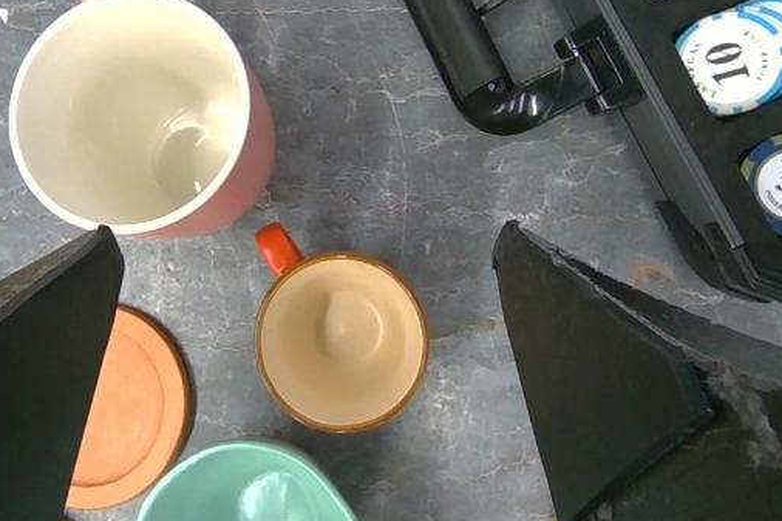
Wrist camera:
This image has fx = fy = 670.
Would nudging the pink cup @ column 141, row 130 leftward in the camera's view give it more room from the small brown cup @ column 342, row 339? yes
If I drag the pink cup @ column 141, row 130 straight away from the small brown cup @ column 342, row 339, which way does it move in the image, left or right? left
